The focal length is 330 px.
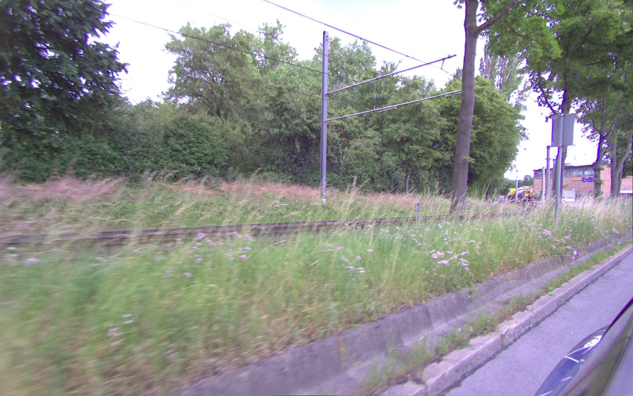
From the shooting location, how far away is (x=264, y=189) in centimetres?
1939

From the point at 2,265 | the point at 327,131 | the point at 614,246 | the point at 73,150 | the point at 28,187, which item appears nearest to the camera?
the point at 2,265

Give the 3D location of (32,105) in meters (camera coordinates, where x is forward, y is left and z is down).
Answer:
(12.58, 10.75, -3.28)

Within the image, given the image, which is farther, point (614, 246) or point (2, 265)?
point (614, 246)

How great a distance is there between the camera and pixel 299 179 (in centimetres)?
2267

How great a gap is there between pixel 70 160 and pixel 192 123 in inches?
218

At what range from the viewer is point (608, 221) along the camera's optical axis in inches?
431

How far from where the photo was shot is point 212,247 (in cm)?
884

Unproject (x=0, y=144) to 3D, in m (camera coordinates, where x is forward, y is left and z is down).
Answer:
(12.54, 11.93, -1.83)

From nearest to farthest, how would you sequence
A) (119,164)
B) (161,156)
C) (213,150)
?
1. (119,164)
2. (161,156)
3. (213,150)

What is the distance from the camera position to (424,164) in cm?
3093

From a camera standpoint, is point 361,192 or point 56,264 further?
point 361,192

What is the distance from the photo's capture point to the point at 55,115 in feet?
44.1

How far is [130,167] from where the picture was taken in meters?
15.1

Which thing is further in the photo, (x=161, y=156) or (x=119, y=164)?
(x=161, y=156)

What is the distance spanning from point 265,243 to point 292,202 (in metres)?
8.31

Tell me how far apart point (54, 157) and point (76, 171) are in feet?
3.16

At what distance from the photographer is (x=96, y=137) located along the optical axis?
1468cm

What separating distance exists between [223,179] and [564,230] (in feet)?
52.1

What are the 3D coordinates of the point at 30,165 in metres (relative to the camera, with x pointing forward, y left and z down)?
(12.86, 11.06, -1.10)

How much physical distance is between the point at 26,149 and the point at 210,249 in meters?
10.2

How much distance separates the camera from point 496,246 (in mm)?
5473

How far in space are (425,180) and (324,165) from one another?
1194 cm
